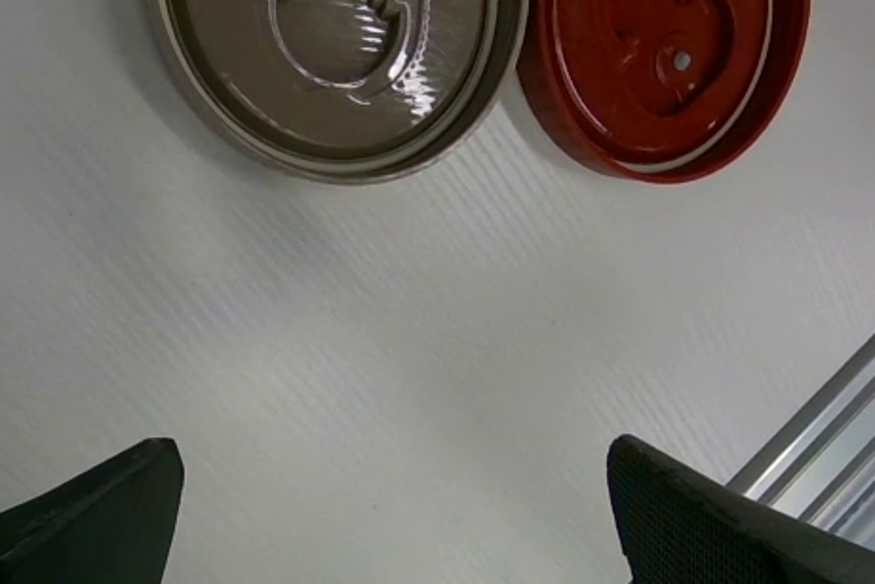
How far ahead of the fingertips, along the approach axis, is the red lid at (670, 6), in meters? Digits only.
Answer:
0.189
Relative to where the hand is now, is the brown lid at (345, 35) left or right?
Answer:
left
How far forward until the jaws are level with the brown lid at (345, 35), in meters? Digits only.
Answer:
0.142
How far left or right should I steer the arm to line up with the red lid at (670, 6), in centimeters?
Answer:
right by 10.1
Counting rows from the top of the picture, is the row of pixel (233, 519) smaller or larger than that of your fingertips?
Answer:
larger
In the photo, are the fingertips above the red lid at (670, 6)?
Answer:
no
